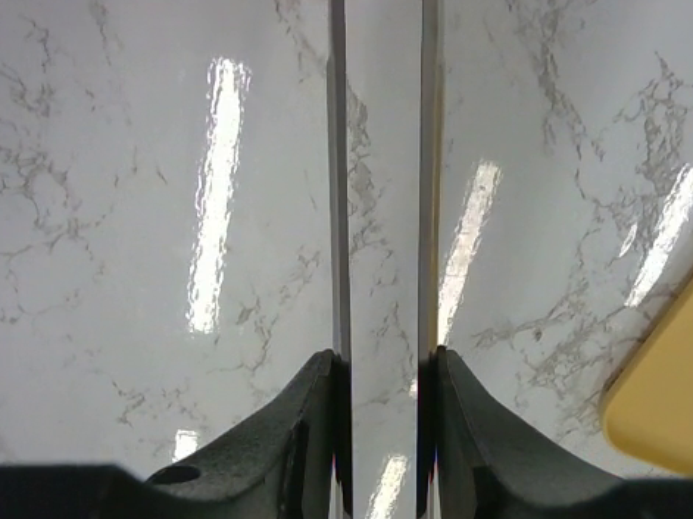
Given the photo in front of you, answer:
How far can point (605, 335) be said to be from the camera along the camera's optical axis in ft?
1.084

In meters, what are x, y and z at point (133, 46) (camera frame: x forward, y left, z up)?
(0.264, 0.093, 0.093)

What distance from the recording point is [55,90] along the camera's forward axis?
0.270 metres

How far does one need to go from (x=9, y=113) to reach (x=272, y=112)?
11.7 centimetres

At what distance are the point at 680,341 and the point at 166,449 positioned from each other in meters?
0.315

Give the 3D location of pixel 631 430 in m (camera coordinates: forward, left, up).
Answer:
(0.353, -0.184, -0.110)

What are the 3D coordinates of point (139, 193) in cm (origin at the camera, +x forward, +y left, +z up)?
(28.9, 10.0, 3.2)

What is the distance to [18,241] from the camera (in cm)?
29.6

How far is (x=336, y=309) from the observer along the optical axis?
31.1 cm

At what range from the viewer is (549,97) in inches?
10.93

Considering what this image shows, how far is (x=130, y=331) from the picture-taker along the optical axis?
317 mm

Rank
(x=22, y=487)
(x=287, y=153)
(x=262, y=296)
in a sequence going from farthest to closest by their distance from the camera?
(x=262, y=296), (x=287, y=153), (x=22, y=487)

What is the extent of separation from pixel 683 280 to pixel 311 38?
24.3 centimetres

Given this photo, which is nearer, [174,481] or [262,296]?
[174,481]

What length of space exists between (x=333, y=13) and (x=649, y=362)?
10.42 inches

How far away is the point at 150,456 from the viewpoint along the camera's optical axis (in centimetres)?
34.9

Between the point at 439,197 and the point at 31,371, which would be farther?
the point at 31,371

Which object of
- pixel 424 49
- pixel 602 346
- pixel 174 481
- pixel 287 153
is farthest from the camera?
pixel 602 346

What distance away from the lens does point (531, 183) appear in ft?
0.963

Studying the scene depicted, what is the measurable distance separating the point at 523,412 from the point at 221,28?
0.271 m

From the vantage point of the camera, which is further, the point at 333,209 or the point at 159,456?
the point at 159,456

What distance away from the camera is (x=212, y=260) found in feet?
0.995

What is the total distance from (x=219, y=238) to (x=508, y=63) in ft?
0.541
